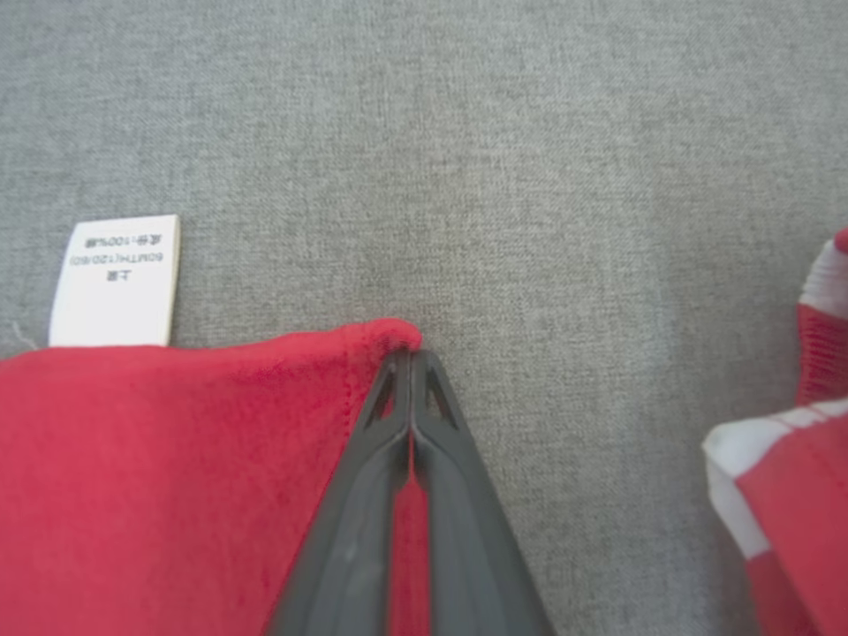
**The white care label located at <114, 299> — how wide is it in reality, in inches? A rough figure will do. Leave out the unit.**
1

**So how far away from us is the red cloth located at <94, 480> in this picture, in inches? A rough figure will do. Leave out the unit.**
4

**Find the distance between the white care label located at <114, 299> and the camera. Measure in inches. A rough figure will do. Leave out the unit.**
4

